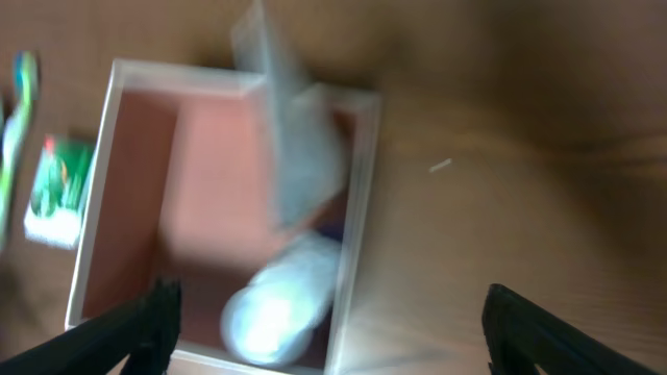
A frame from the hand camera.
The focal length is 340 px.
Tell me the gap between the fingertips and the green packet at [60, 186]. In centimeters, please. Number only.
34.6
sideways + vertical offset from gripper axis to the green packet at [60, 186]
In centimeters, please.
26.1 left / 6.3 down
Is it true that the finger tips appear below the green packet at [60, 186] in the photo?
yes
